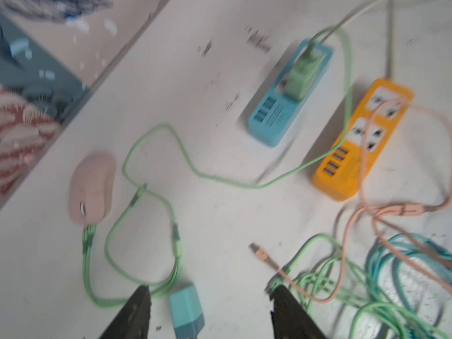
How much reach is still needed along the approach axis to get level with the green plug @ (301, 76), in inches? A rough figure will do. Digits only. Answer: 9
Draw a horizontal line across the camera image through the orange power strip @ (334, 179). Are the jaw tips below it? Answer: Yes
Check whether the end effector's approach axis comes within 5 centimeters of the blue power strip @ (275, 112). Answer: No
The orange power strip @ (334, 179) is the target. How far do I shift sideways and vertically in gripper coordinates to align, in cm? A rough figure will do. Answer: 15 right, 4 down
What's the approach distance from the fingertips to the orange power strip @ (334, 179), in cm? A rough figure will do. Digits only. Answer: 17
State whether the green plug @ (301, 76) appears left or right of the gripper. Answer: right
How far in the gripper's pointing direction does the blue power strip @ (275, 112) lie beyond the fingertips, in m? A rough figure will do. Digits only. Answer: 0.25
